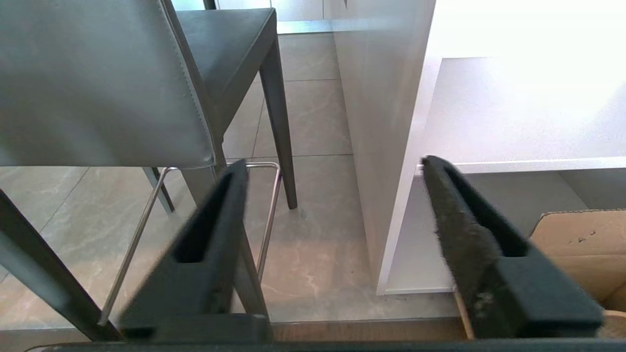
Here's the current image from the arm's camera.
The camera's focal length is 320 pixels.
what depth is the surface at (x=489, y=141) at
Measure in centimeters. 42.3 centimeters.
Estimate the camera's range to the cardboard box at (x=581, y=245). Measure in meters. 0.522 meters.
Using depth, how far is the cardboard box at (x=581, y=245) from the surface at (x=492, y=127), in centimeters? 28.1 centimeters.
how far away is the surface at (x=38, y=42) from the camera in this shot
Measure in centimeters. 22.5 centimeters.
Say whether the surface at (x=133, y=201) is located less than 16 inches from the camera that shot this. No.
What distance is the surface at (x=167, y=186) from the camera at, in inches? 41.3 inches.
